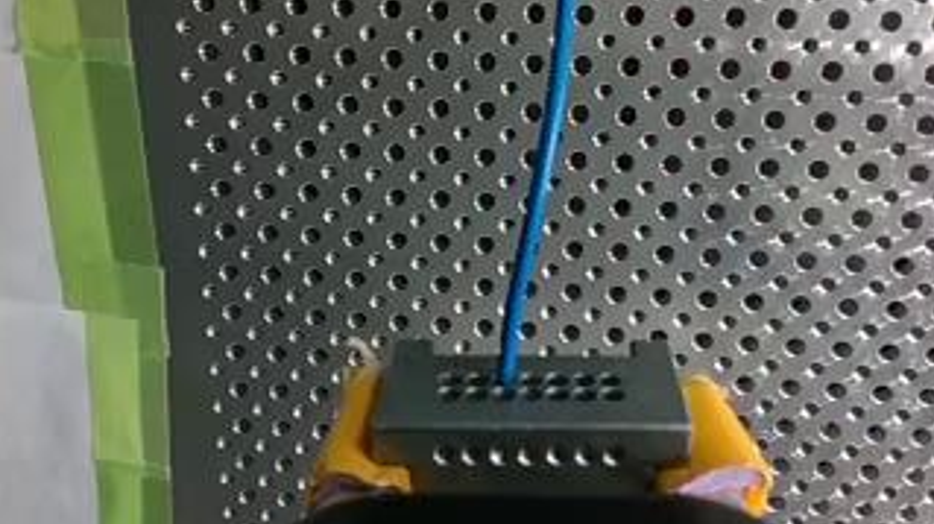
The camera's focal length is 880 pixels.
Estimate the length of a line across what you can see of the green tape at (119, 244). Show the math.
Real span ≈ 4.8 cm
Endpoints: (57, 252), (153, 241)
Apparent span = √((153 - 57)² + (252 - 241)²) = 97 px
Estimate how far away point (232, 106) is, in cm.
38.7
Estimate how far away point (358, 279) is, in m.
0.411
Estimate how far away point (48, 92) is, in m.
0.393
